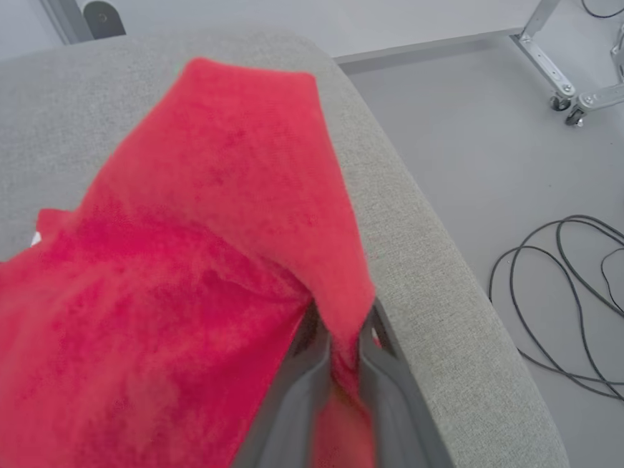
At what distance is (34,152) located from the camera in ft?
0.787

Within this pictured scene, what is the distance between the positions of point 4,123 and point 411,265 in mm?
292

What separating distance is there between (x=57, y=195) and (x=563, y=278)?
2.394ft

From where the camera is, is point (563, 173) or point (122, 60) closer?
point (122, 60)

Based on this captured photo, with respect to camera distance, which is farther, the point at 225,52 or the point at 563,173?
the point at 563,173

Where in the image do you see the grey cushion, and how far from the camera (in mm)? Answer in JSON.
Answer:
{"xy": [441, 284], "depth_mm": 234}

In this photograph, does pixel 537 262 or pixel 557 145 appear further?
pixel 557 145

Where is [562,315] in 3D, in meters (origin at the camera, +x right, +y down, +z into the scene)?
(0.433, 0.140, 0.573)

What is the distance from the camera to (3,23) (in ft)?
1.335

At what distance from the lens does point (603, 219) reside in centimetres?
67.5

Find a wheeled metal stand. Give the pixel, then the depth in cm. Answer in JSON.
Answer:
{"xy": [610, 98], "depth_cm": 74.4}

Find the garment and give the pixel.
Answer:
[168,284]

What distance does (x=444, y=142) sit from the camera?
28.60 inches

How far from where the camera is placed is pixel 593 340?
0.556 m

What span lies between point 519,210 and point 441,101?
0.300 metres

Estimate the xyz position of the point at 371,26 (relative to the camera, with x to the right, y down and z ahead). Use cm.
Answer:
(11.9, -41.2, 69.6)

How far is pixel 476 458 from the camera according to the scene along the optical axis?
191 mm

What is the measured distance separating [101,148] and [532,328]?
0.630m

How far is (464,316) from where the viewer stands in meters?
0.226

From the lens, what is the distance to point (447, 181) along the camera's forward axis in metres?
0.684
